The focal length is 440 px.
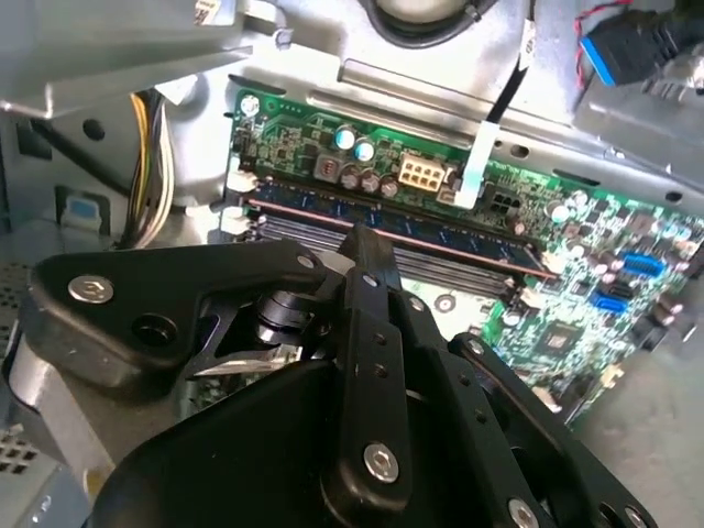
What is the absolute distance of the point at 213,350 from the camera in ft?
0.309

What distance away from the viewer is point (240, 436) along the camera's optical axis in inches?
2.55

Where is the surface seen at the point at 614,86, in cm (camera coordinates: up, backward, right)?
(7.2, -17.5, 10.7)

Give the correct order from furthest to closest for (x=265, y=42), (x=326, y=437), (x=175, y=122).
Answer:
(x=175, y=122) → (x=265, y=42) → (x=326, y=437)

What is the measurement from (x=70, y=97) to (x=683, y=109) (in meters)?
0.167

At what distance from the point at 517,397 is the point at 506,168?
0.423ft

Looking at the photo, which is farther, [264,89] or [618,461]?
[618,461]

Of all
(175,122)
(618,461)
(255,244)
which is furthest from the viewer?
(618,461)

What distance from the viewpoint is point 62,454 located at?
69mm

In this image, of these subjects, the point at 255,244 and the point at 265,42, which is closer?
the point at 255,244

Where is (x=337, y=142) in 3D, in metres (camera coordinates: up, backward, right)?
(0.052, -0.186, -0.006)

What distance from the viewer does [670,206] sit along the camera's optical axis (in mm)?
216

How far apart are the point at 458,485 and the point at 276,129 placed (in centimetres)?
16.3

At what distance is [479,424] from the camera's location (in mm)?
79

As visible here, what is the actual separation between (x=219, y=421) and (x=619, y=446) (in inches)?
10.58

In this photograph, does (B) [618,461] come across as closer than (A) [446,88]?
No

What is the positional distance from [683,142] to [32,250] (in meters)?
0.265

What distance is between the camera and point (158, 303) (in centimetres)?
7.4

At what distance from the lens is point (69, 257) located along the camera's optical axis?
0.072m

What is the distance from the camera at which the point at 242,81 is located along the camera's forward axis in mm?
189

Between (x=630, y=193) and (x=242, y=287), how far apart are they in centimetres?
20.7

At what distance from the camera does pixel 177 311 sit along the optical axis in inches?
2.91

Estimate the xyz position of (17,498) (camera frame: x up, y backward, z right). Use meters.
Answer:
(-0.061, -0.111, -0.086)
